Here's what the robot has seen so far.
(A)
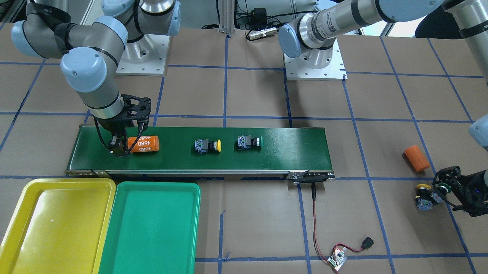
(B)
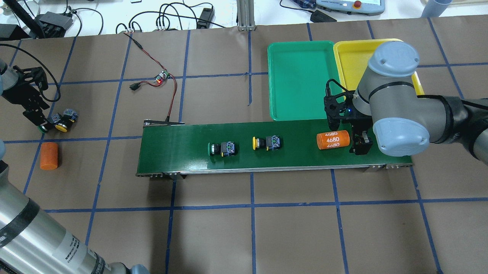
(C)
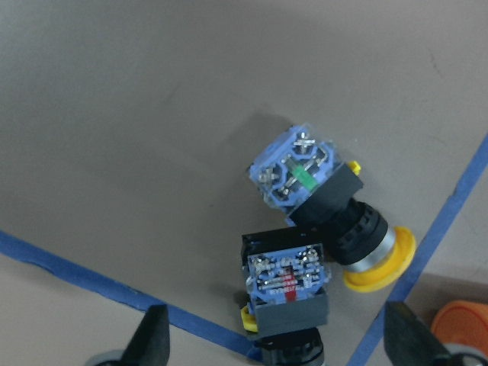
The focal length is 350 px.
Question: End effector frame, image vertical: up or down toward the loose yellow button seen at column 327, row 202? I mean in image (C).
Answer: up

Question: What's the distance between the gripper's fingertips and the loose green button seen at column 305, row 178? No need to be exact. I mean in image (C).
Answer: 6 centimeters

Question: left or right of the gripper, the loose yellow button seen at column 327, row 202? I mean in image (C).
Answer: right

